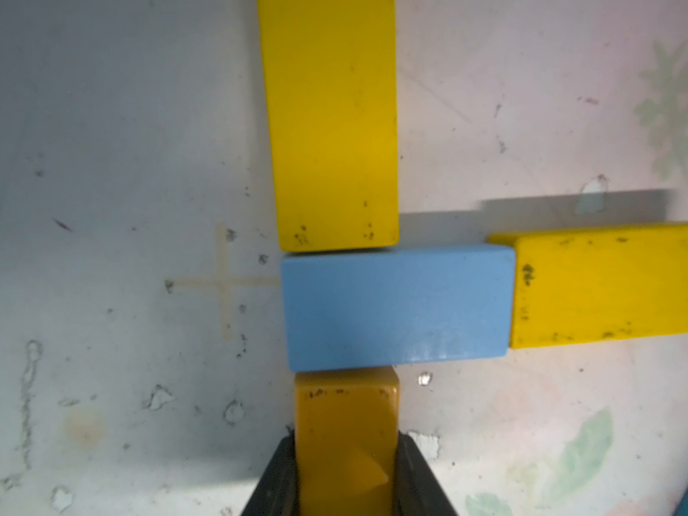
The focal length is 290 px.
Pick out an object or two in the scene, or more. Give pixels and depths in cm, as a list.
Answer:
- light blue rectangular block (397, 308): 7.2 cm
- long yellow plank (330, 124): 6.8 cm

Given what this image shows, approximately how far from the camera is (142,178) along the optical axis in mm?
78

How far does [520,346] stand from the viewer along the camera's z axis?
0.254 feet

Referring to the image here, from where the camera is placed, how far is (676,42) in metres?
0.08

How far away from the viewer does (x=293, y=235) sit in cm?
7.0

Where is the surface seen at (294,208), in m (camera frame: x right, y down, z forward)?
(-0.012, -0.011, 0.069)

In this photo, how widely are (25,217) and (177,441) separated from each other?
0.07m

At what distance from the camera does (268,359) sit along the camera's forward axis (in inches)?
3.44

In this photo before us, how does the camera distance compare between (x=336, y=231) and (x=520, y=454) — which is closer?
(x=336, y=231)

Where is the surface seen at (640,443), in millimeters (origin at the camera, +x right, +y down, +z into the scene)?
(108, 63, 101)

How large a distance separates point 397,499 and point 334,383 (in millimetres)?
39

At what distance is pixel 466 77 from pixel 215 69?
0.213ft

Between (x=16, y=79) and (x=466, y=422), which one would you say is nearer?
(x=16, y=79)

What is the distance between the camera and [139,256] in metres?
0.08

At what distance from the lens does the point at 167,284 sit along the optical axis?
8.2 cm

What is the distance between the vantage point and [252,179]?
8.0cm

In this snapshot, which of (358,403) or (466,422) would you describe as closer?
(358,403)

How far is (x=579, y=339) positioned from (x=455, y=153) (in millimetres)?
59
